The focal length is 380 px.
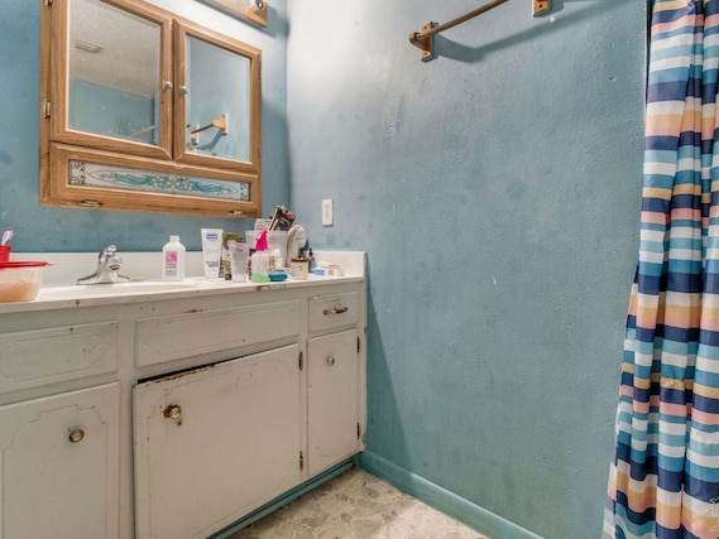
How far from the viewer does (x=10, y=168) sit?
116 centimetres

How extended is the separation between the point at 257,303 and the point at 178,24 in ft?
3.70

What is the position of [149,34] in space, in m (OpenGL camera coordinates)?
(-0.76, 0.85, -1.40)

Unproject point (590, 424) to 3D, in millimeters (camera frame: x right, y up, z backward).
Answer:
(620, -416, -991)

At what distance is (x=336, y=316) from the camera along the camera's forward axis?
1.45m

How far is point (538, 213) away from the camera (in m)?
1.07

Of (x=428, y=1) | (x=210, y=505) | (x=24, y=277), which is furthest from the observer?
(x=428, y=1)

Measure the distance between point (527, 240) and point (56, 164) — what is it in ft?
4.82

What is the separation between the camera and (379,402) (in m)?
1.52

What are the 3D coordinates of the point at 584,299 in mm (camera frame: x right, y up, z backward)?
(605, -81, -995)

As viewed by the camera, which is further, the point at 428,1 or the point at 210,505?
the point at 428,1

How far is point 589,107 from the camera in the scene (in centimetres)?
97

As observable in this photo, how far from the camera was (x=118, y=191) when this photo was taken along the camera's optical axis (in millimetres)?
1342

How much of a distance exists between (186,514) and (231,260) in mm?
743

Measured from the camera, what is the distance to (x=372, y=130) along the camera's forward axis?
151cm

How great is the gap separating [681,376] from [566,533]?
1.90 ft

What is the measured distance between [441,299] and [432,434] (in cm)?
49

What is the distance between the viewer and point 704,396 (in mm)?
733

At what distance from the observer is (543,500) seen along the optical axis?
1072 millimetres

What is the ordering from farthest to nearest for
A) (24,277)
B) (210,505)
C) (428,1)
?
(428,1), (210,505), (24,277)

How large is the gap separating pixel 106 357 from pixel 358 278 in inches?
34.4

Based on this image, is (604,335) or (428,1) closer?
(604,335)

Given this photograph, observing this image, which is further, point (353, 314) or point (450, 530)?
point (353, 314)
